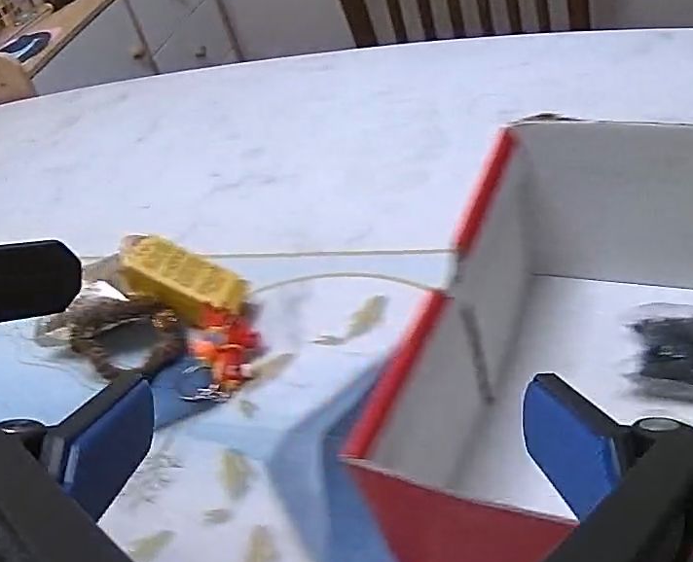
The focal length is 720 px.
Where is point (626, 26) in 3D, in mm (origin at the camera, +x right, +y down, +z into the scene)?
(540, -478, 1262)

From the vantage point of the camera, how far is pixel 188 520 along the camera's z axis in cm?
37.4

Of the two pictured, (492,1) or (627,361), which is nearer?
(627,361)

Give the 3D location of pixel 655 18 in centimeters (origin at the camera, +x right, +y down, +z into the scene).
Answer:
(59.4, -49.0, 123.6)

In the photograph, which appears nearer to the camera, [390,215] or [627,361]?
[627,361]

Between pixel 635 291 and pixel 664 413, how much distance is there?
0.089m

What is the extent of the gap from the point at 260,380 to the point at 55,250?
0.891 feet

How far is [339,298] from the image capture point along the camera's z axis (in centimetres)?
46.9

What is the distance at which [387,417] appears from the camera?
26.7 centimetres

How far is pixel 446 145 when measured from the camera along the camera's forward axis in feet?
1.835

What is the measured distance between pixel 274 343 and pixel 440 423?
0.536 feet

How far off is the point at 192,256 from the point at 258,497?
17.2 cm

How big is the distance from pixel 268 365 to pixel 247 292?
5.4 cm

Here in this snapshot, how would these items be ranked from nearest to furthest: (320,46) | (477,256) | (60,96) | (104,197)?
(477,256)
(104,197)
(60,96)
(320,46)

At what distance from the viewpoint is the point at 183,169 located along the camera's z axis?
2.112 feet

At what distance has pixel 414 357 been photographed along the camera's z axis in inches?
11.08

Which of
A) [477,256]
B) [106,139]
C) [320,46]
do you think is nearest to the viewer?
[477,256]

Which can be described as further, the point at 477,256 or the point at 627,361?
the point at 627,361

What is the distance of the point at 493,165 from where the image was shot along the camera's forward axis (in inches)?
13.90

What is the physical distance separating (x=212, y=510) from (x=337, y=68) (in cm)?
47.5

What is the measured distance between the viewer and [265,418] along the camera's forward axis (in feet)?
1.355

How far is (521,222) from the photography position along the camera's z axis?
15.67 inches

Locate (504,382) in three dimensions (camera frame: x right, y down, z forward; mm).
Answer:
(85, 55, 384)
